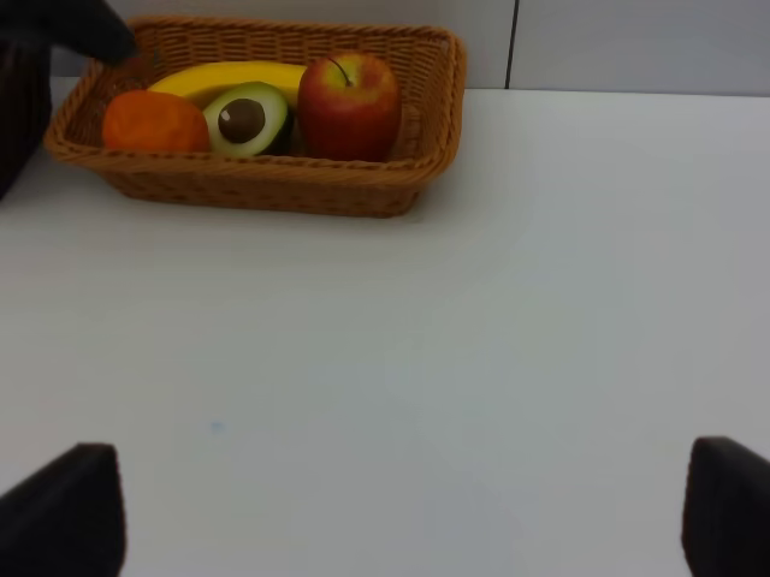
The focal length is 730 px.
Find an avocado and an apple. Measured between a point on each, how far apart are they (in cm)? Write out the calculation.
Avocado: at (249, 120), depth ≈ 57.3 cm
Apple: at (349, 101), depth ≈ 54.2 cm
Gap across the image ≈ 8.0 cm
Depth gap = 57.3 - 54.2 = 3.1 cm
Distance = √(gap across the image² + depth gap²) = √(8.0² + 3.1²) = 8.6 cm
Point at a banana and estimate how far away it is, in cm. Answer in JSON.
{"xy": [201, 83], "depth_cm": 60.2}
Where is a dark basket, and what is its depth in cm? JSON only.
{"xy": [25, 65], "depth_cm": 55.3}
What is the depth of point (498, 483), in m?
0.424
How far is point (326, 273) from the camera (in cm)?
53.3
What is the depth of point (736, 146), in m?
0.649
